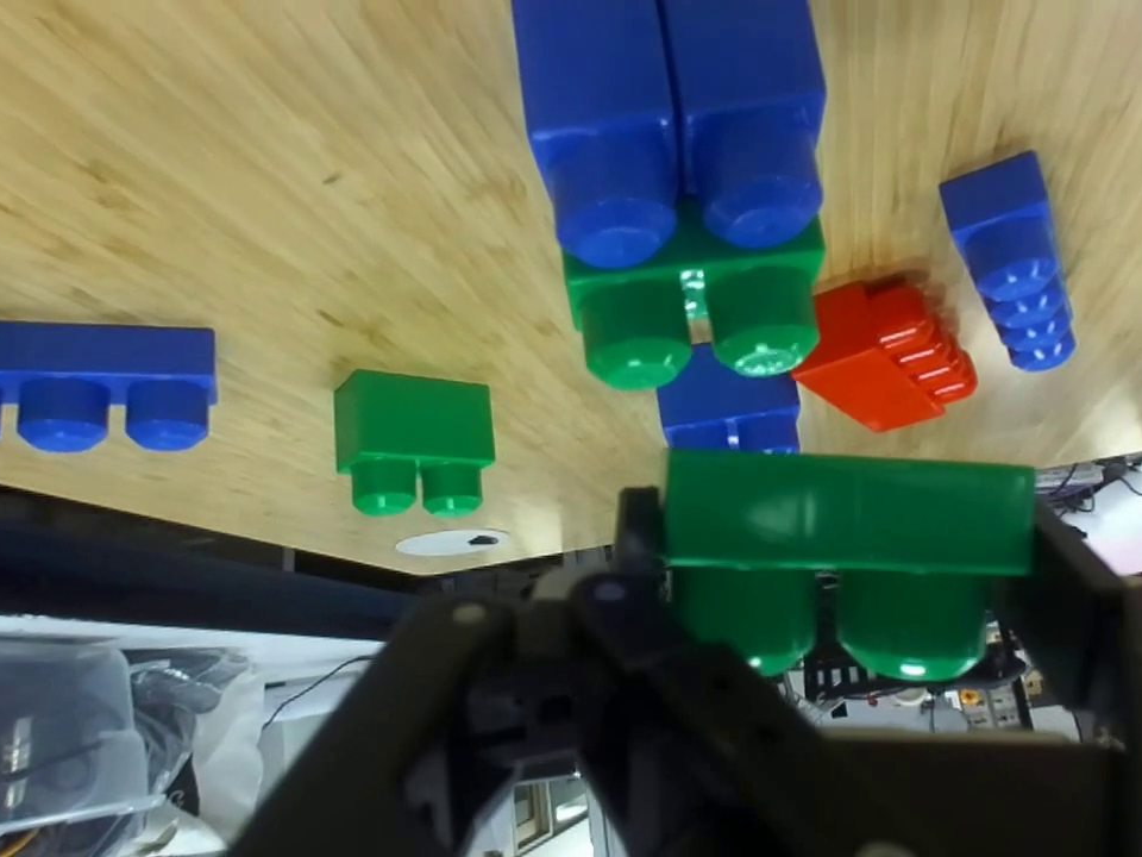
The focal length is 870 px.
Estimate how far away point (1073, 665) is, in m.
0.135
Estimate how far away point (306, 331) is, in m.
0.328
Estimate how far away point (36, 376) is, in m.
0.292
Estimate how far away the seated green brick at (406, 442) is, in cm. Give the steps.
True span ≈ 6.6 cm
Endpoints: (336, 442), (493, 444)
Span in pixels = √((493 - 336)² + (444 - 442)²) = 157 px
Distance = focal length · true span / span in pixels = 870 · 6.6 / 157 = 36.6 cm
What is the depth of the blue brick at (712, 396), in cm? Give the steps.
True span ≈ 6.4 cm
Endpoints: (657, 394), (798, 401)
Span in pixels = √((798 - 657)² + (401 - 394)²) = 141 px
Distance = focal length · true span / span in pixels = 870 · 6.4 / 141 = 39.5 cm
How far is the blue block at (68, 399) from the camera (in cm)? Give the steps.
True span ≈ 4.4 cm
Endpoints: (68, 324), (68, 451)
Span in pixels = 451 - 324 = 127 px
Distance = focal length · true span / span in pixels = 870 · 4.4 / 127 = 30.1 cm
